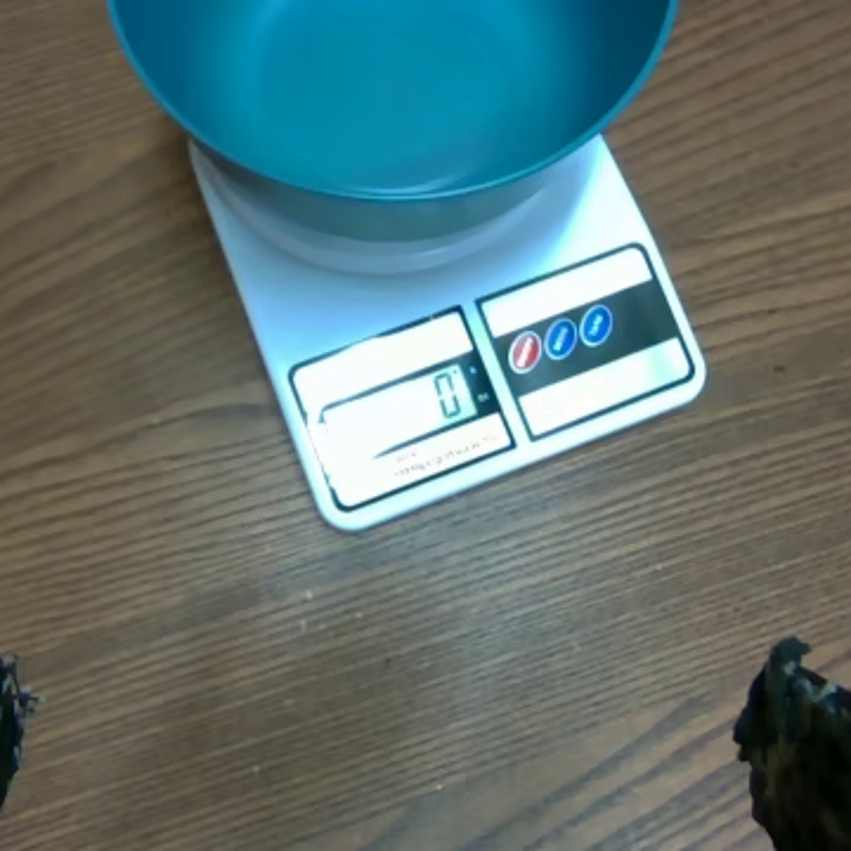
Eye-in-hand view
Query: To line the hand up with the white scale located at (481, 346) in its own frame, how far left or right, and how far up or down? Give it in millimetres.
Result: right 32 mm, down 25 mm
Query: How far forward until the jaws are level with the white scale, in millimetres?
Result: 194 mm
